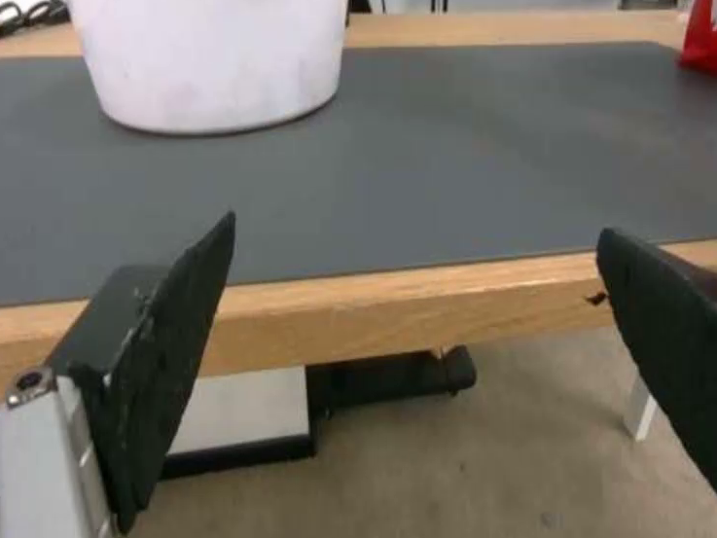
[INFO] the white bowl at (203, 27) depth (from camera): 30.0 centimeters
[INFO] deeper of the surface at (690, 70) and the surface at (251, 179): the surface at (690, 70)
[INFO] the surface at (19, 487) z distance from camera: 6.8 centimeters
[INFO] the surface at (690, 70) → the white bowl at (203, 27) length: 49.4 centimeters
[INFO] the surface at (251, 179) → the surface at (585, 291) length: 19.5 centimeters
